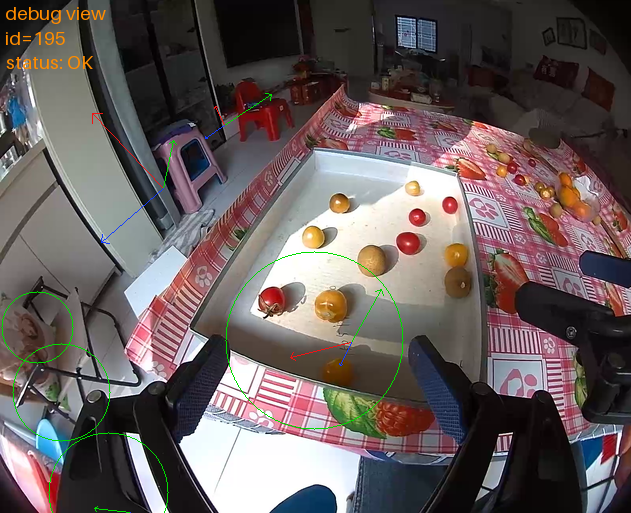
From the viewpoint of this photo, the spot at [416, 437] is 12.2 cm away.
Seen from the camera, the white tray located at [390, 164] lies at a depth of 30.9 cm.
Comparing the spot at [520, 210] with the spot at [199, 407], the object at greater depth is the spot at [520, 210].
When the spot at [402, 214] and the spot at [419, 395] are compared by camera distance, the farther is the spot at [402, 214].
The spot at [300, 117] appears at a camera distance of 230.1 cm.
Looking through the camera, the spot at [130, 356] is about 13.4 cm away.
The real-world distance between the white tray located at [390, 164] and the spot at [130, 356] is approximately 35.9 cm.
